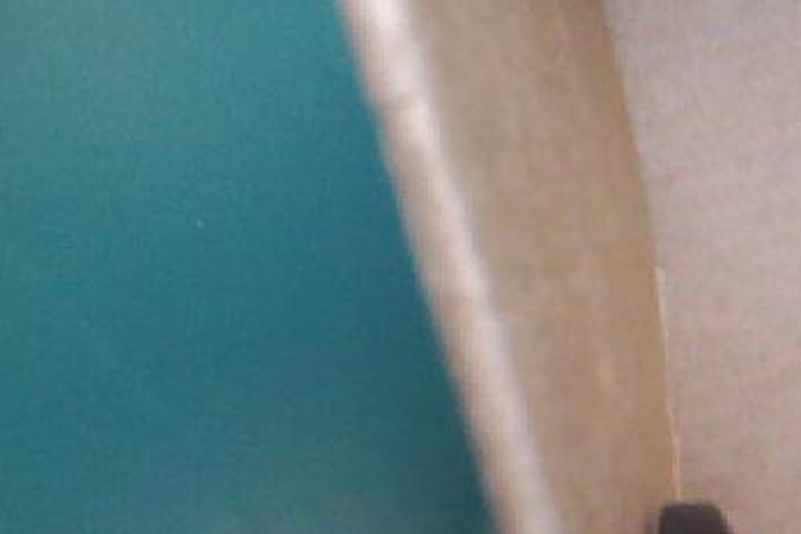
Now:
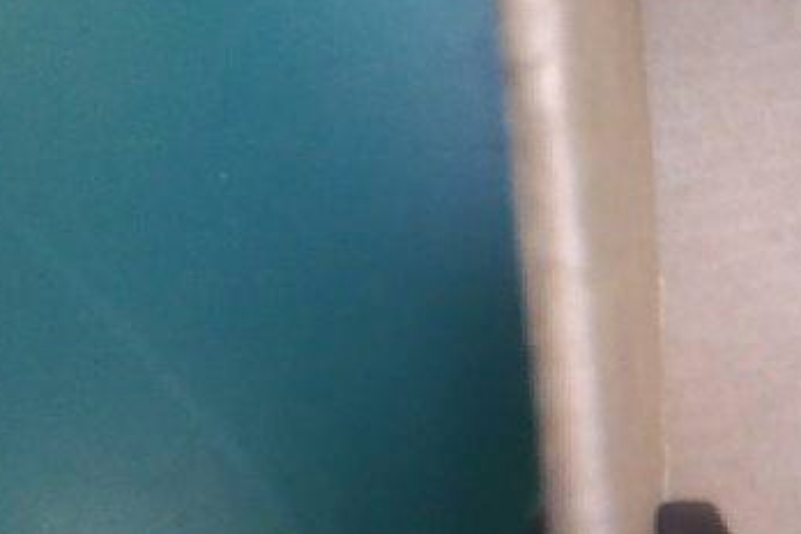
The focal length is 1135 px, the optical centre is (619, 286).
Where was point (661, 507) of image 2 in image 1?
moved
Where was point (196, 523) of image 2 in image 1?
out of view
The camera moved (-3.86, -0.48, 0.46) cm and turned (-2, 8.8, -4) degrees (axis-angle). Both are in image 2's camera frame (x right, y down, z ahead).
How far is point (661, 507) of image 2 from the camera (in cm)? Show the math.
Same point in image 1: it moved, so can't triangulate
Depth: about 11.6 cm
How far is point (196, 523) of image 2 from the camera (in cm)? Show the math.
Same point in image 1: out of view, so can't triangulate
Depth: about 16.9 cm
